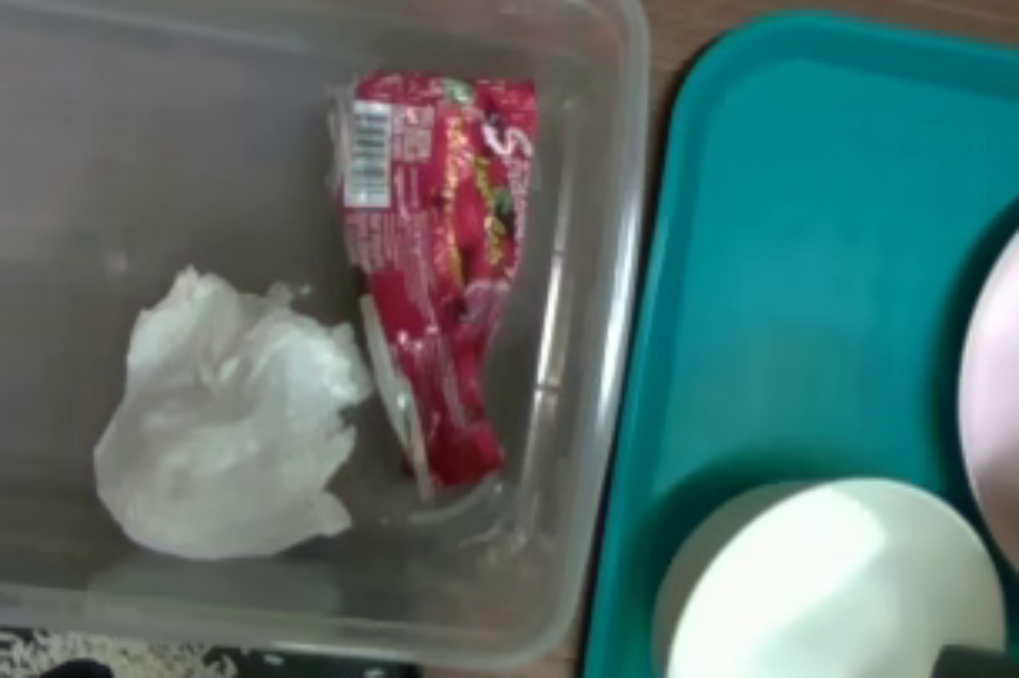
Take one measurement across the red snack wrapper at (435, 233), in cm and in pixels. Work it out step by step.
Physical size ≈ 13.0 cm
Endpoints: (435, 78), (435, 485)
Size in pixels = 485 - 78 = 407 px
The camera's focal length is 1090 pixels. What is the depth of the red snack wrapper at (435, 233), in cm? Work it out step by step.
Depth = focal length * physical size / size in pixels = 1090 * 13.0 / 407 = 34.8 cm
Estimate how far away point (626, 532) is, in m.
0.39
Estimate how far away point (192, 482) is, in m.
0.32
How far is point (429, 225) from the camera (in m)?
0.36
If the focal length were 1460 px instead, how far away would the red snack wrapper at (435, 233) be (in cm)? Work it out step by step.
Depth = focal length * physical size / size in pixels = 1460 * 13.0 / 407 = 46.6 cm
